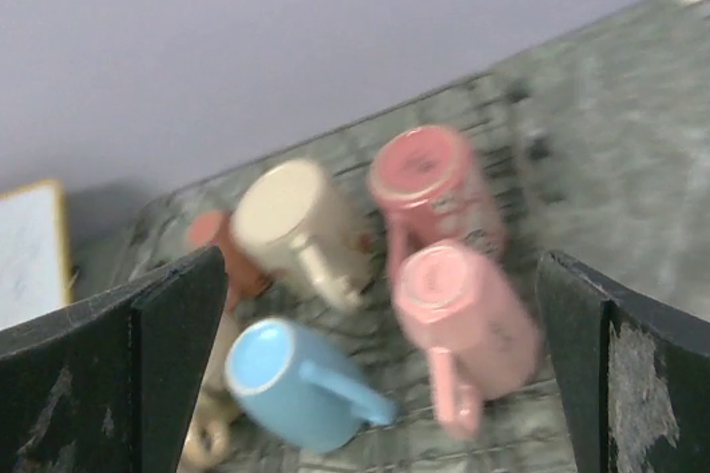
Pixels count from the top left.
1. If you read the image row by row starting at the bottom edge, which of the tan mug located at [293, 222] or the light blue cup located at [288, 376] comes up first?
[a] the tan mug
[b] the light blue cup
b
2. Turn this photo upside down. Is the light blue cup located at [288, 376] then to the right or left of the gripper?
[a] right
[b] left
a
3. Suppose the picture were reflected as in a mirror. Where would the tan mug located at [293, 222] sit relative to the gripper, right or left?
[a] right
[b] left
a
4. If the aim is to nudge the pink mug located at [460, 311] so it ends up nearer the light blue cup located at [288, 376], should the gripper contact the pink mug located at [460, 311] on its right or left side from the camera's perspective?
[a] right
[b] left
a
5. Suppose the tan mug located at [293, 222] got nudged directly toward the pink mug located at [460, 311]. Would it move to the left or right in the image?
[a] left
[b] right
b
